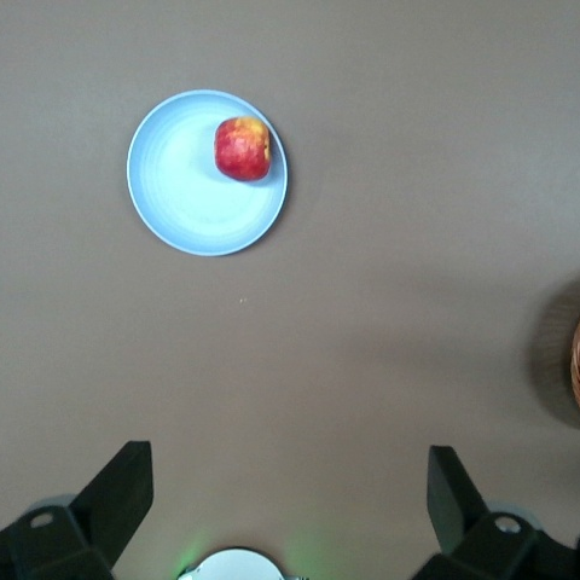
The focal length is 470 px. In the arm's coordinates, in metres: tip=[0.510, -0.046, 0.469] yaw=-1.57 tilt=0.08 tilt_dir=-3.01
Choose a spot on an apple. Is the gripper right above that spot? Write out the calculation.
Apple: at (242, 138)
Spot straight below the gripper: (309, 283)
Offset right in the image ≈ -0.071 m
Offset up in the image ≈ 0.178 m
Image right, in the arm's axes = (cos(yaw), sin(yaw)) = (cos(-1.57), sin(-1.57)) = (0.001, -1.000)
Image up, in the arm's axes = (-sin(yaw), cos(yaw)) = (1.000, 0.001)
Move = offset right * image right + offset up * image up = -0.071 * (0.001, -1.000) + 0.178 * (1.000, 0.001) = (0.178, 0.071) m
New position = tip + move = (0.510, -0.046) + (0.178, 0.071) = (0.688, 0.025) m
Length of the move = sqrt(0.178^2 + 0.071^2) = 0.192 m
Lined up (within 0.02 m)? 0.192 >= 0.02, so no
